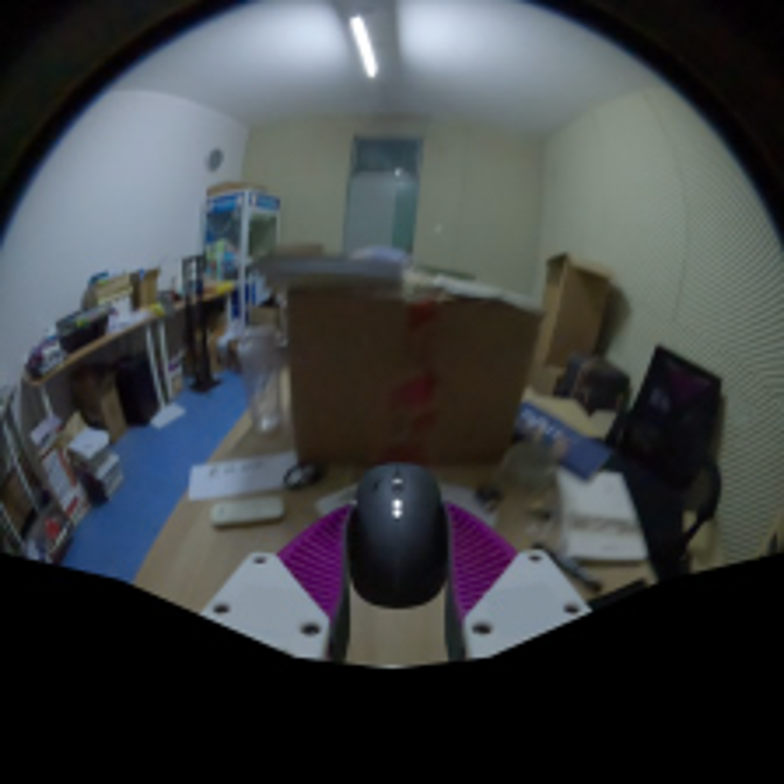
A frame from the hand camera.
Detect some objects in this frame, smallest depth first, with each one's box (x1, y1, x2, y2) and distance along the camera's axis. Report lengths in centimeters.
1. white paper stack: [556, 469, 648, 560]; 40.3 cm
2. white power strip: [210, 497, 284, 528]; 40.8 cm
3. brown cardboard box: [287, 290, 542, 466]; 46.7 cm
4. white paper sheet: [189, 452, 298, 500]; 49.3 cm
5. clear plastic cup: [500, 434, 564, 553]; 50.2 cm
6. clear plastic cup: [238, 326, 287, 434]; 53.3 cm
7. blue book: [514, 402, 612, 480]; 56.3 cm
8. brown cardboard box: [130, 270, 161, 308]; 168.8 cm
9. brown cardboard box: [536, 256, 612, 368]; 173.7 cm

